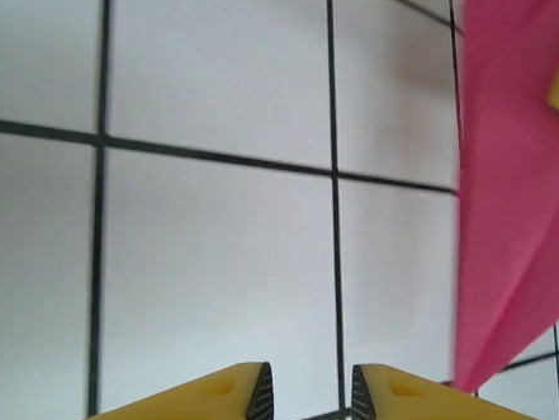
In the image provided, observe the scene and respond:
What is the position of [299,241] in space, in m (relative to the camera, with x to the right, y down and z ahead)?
(0.008, 0.013, 0.202)

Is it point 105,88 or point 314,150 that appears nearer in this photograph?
point 105,88

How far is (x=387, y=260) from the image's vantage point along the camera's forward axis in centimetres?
23.2

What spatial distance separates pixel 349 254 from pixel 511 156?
0.078m

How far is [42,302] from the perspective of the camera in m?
0.143

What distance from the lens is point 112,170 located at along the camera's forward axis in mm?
159

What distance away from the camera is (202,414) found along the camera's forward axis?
72mm

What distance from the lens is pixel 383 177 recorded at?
0.777ft

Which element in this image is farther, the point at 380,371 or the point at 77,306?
the point at 77,306

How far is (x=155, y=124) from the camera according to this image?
0.170 m

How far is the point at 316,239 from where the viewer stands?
207 millimetres

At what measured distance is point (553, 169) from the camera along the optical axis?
0.171 m

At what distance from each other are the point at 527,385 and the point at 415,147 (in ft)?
0.551

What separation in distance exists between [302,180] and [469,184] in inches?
2.58

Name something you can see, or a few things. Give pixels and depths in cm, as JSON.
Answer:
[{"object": "plane", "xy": [535, 150], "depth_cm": 17.4}]

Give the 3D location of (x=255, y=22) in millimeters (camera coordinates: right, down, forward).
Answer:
(-9, -75, 200)

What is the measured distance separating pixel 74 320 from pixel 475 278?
136mm

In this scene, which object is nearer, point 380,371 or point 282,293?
point 380,371
